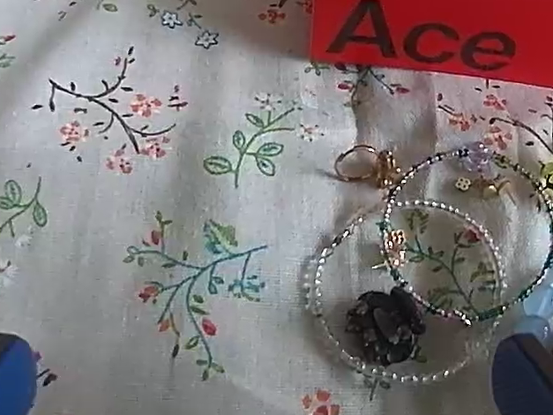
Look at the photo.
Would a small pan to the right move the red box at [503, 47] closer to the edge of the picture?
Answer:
no
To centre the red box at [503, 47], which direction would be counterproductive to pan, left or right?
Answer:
left
